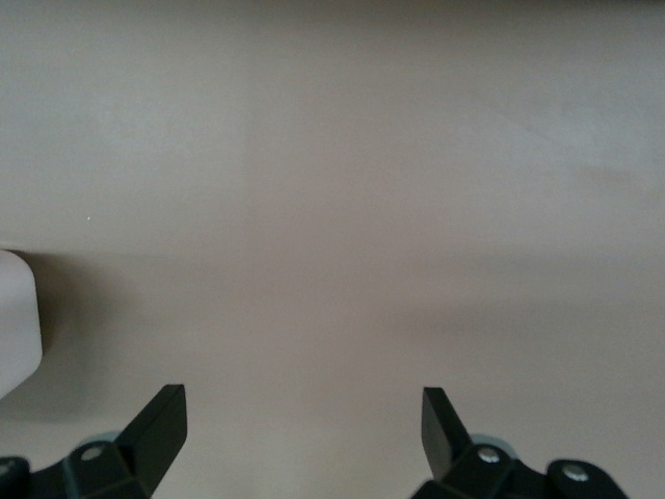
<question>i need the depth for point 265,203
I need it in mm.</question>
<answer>562 mm</answer>
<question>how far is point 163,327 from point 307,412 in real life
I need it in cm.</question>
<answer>25.2 cm</answer>
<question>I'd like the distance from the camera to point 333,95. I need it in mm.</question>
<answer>537 mm</answer>
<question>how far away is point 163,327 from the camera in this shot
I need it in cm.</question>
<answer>59.5 cm</answer>
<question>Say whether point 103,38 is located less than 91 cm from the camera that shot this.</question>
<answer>Yes</answer>
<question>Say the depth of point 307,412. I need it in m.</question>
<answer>0.622 m</answer>
